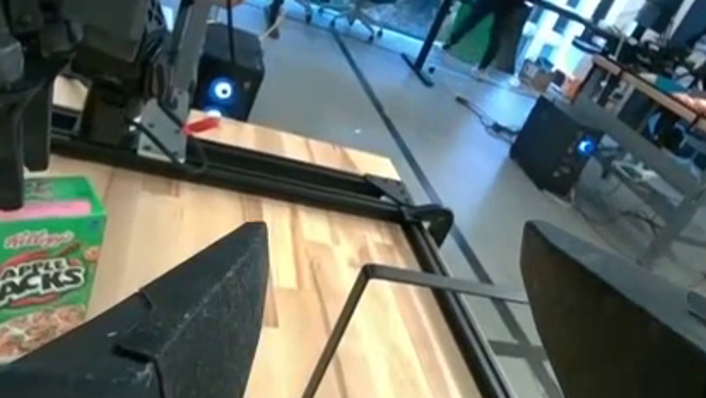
How far away does the spot at [658, 270] sit from the point where this was shot? Roughly is fine.
The depth is 3.1 m.
How far does the camera sit from the spot at [29, 332]? Roughly is fine.
Its depth is about 0.4 m.
What's the distance from my viewpoint to the spot at [465, 48]? Roughly is fine.
Around 4.8 m.
distance the spot at [484, 166] and the spot at [465, 48]
Roughly is fine.
roughly 1.7 m
How much extra distance from the camera does the spot at [371, 40] have compared with the spot at [371, 171]? Roughly is fine.
About 4.2 m.
Report the depth value at the spot at [571, 99]. Roughly is fine.
I'd estimate 3.9 m.
